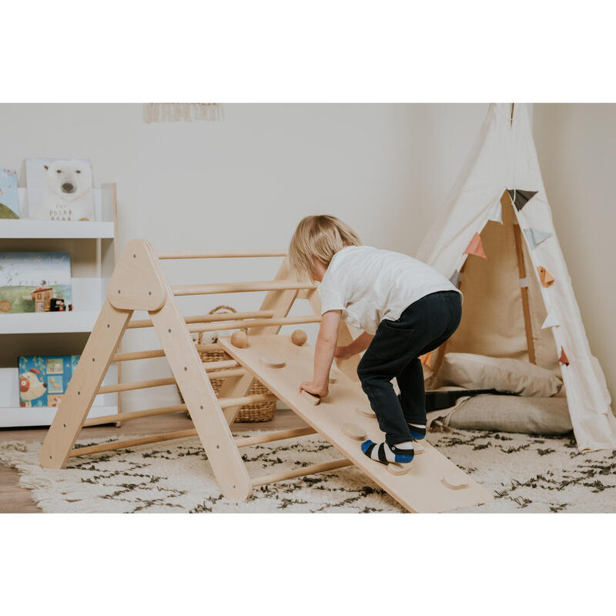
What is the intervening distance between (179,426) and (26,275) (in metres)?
0.94

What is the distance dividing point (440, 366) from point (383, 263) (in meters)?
1.27

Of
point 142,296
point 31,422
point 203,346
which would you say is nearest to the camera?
point 142,296

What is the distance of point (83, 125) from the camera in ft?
9.86

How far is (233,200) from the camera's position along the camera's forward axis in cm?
315

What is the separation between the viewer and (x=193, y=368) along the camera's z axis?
1813 millimetres

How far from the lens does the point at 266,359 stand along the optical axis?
2.04 meters

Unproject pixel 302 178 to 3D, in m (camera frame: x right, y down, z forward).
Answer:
(-0.02, -0.62, 3.19)

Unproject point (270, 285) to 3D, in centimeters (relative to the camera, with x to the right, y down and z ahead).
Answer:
(-12, -7, 206)

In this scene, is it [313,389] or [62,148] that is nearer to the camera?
[313,389]

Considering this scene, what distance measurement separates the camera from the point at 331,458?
2221 mm

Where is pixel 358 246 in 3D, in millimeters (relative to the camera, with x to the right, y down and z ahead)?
(147, -179, 1944)

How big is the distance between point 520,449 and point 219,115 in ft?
6.49

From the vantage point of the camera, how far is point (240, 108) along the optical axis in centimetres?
313

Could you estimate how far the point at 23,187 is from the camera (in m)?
2.94

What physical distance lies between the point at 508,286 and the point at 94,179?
198 centimetres

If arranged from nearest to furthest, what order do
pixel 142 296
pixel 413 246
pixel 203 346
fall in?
pixel 142 296, pixel 203 346, pixel 413 246

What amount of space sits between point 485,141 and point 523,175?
21 centimetres

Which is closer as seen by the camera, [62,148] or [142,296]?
[142,296]

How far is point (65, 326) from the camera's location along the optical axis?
9.07 ft

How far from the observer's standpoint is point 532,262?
8.34 ft

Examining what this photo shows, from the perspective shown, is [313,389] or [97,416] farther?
[97,416]

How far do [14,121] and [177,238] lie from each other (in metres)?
0.87
